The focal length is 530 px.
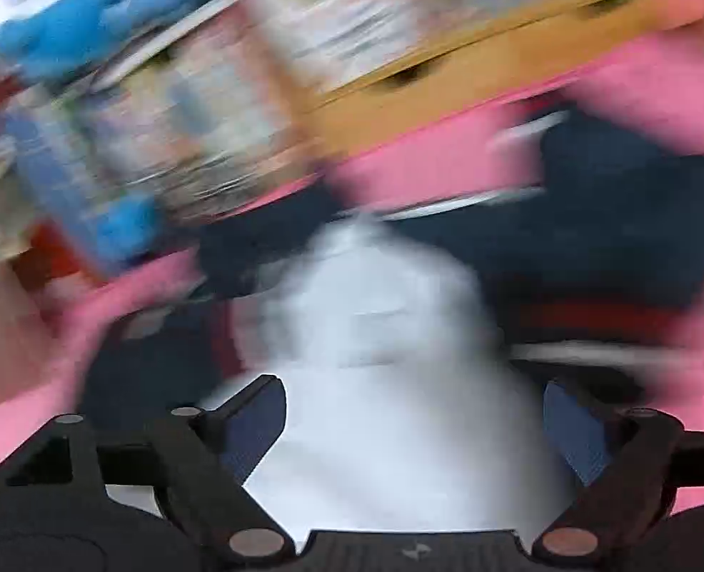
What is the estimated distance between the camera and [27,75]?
533 mm

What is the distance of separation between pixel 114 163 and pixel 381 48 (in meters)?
0.352

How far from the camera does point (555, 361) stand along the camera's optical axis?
0.266 m

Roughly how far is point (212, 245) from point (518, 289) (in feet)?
1.091

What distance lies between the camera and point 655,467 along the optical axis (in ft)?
0.227

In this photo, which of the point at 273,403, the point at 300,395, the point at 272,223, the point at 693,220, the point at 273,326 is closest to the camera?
the point at 273,403

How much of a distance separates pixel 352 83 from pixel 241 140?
0.531 ft

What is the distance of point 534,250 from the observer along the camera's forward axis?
0.330 meters

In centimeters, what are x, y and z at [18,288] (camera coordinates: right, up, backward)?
(-41.6, -0.7, -57.4)

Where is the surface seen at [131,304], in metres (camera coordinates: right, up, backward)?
(-0.262, -0.024, -0.601)

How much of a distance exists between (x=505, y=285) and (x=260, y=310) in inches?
7.90

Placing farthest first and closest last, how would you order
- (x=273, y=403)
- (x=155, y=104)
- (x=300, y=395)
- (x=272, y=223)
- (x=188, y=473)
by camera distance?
(x=155, y=104) → (x=272, y=223) → (x=300, y=395) → (x=273, y=403) → (x=188, y=473)

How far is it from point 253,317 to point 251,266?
69 millimetres

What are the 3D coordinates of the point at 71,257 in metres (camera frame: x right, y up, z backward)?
(-0.375, 0.034, -0.645)

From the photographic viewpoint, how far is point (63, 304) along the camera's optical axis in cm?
68.3

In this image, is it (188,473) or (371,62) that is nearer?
(188,473)

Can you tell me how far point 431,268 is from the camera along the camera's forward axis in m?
0.363

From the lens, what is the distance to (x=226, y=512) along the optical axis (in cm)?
6.6

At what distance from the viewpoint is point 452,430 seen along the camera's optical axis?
268 mm

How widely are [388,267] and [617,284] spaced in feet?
0.541

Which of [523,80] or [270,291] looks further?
[523,80]

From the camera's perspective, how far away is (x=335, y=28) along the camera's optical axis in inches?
20.11

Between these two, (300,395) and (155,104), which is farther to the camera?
(155,104)
